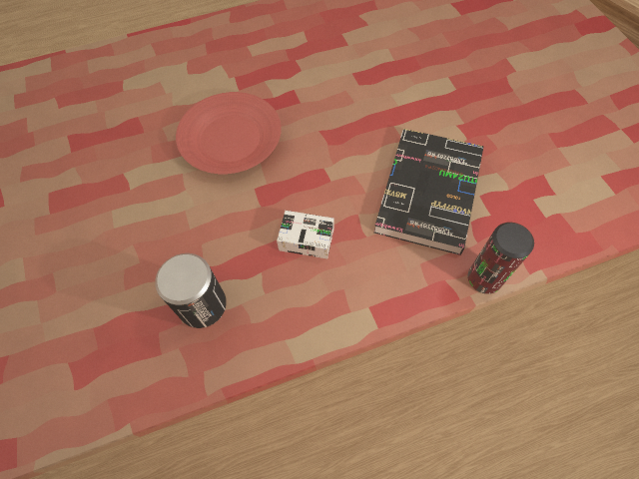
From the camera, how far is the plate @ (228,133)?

866 millimetres

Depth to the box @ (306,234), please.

728 millimetres

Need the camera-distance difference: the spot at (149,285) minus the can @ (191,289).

123 millimetres

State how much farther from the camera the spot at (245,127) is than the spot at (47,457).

251 millimetres

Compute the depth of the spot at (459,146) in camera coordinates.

815 millimetres

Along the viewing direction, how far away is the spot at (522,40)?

968 millimetres

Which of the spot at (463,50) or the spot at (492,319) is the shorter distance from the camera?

the spot at (463,50)

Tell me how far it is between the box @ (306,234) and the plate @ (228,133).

276 millimetres

